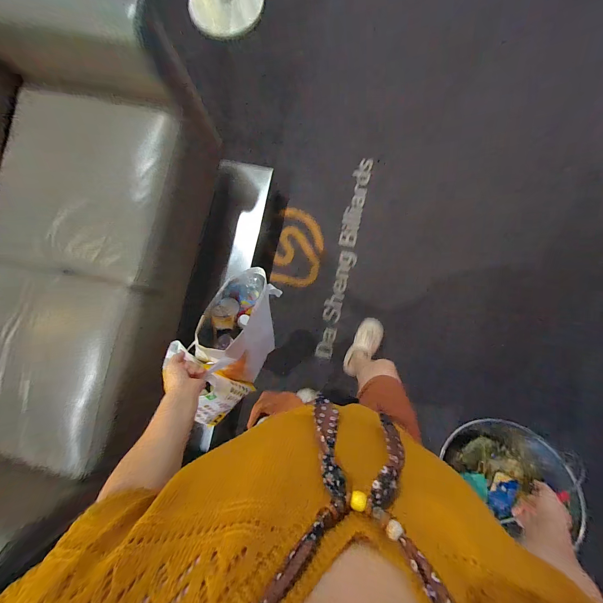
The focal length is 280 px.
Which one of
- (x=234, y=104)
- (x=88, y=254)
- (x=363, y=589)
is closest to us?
(x=363, y=589)

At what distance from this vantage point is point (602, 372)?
1478 millimetres

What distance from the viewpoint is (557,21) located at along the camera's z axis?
5.146 feet

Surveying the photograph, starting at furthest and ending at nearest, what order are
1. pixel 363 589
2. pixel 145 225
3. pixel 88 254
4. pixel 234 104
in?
pixel 234 104
pixel 145 225
pixel 88 254
pixel 363 589

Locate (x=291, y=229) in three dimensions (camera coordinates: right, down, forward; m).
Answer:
(-0.049, -0.367, 1.433)

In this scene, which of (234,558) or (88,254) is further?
(88,254)

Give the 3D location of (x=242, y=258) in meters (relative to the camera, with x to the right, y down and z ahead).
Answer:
(-0.270, -0.197, 1.275)

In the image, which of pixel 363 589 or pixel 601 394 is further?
pixel 601 394

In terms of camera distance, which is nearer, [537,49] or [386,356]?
[386,356]

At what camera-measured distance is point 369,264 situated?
55.71 inches

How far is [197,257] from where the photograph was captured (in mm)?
1219

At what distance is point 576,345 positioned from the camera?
1.589 meters

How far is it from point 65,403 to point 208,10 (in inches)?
73.51

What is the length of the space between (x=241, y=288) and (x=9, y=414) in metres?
0.704

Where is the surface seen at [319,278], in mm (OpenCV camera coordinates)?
(90, -114, 1411)

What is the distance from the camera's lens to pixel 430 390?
1.337 metres

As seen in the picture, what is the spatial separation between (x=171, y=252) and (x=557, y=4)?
2.444 meters

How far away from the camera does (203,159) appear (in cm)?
106.3

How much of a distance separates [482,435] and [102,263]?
4.374 ft

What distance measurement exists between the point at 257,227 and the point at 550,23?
2061 millimetres

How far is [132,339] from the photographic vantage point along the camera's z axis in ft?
2.853

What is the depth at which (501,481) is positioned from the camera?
32.23 inches

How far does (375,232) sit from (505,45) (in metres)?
1.561
